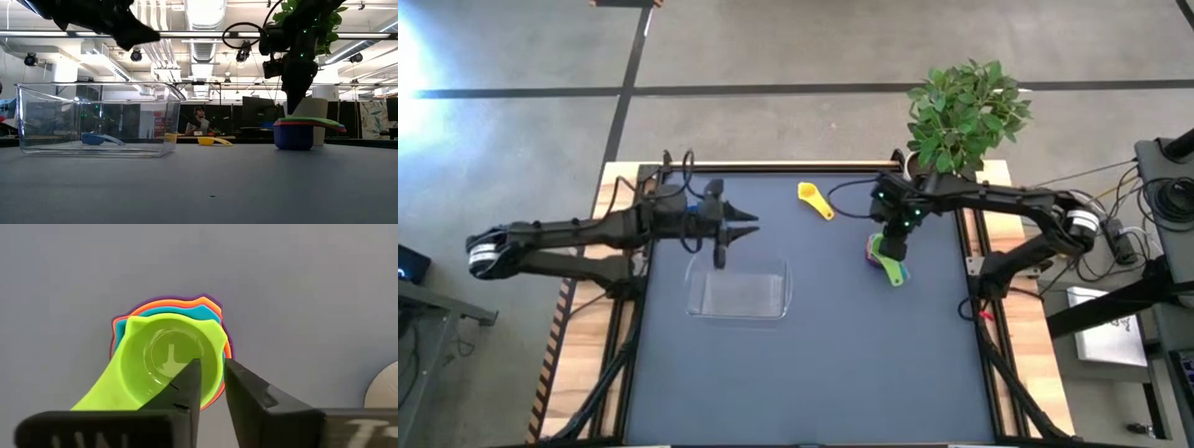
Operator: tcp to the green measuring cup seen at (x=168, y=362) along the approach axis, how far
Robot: 0.024 m ahead.
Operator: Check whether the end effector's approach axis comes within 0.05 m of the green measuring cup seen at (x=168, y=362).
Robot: Yes.
